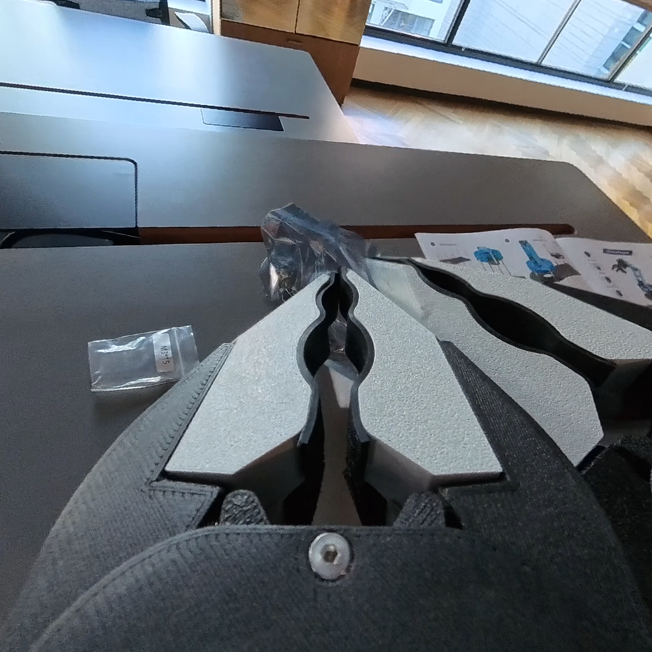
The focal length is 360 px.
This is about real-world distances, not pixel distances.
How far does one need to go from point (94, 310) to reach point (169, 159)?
0.616 feet

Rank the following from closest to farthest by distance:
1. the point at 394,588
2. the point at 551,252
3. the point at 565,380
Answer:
the point at 394,588
the point at 565,380
the point at 551,252

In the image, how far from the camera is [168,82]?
116.8 centimetres

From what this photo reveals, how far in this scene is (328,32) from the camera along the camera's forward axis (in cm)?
230.7

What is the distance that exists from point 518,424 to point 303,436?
0.145 ft

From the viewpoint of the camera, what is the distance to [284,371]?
88mm

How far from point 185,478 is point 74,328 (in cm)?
22.7

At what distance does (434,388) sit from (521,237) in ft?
1.330

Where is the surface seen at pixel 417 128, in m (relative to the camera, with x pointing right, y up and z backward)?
(0.780, 1.664, -2.888)

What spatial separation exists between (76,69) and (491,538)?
1.535m

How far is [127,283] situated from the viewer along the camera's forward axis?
0.889 feet

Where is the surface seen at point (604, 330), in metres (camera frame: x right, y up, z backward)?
(0.088, -0.001, -0.109)

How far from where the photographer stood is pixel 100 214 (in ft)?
0.985

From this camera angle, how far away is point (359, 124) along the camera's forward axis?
105.52 inches

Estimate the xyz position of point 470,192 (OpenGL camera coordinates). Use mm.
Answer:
(195, 179, -460)

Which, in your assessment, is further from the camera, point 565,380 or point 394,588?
point 565,380

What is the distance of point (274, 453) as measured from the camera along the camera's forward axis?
7.0cm

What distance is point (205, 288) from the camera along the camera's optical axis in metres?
0.284

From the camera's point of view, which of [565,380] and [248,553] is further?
[565,380]

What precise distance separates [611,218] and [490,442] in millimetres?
641

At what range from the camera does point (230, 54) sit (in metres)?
1.393

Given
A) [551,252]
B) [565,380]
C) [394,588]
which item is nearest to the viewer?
[394,588]
